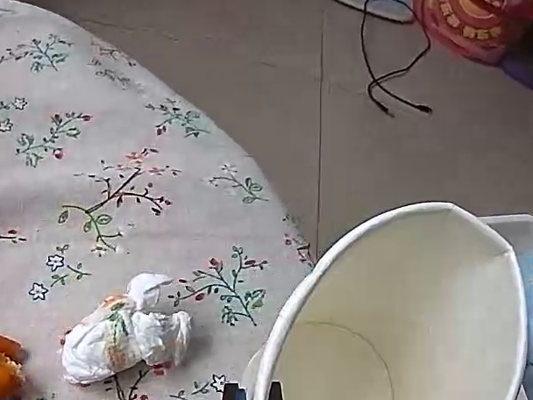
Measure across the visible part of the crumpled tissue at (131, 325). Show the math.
Physical size ≈ 5.8 cm
Edge pixels: (64, 340), (188, 313)
Size in the image = √((188 − 64)² + (340 − 313)²) = 127 px
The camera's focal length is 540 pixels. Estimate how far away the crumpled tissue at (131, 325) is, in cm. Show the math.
Depth = focal length × physical size / size in the image = 540 × 5.8 / 127 = 24.7 cm
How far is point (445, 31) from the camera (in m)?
1.017
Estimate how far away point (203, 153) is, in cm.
32.7
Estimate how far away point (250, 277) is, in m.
0.289
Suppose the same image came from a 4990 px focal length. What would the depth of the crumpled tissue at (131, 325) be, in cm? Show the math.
Depth = focal length × physical size / size in the image = 4990 × 5.8 / 127 = 227.9 cm
